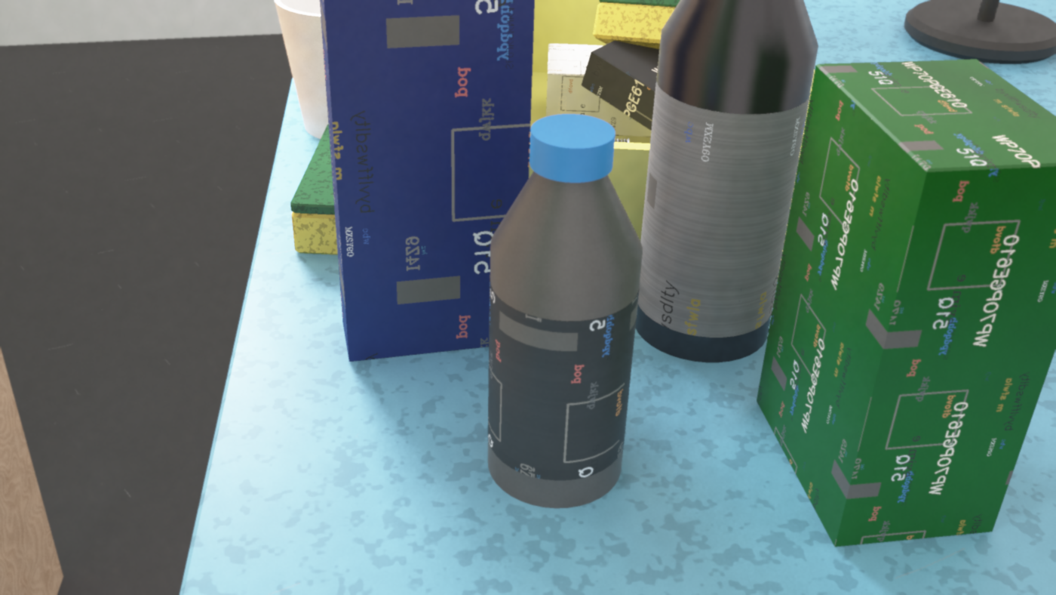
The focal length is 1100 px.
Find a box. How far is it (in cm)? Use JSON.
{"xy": [913, 297], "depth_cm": 37.3}
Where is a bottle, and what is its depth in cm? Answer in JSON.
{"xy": [562, 321], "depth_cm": 40.0}
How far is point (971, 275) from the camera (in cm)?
37.2
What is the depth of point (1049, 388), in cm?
52.8
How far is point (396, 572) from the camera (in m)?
0.416
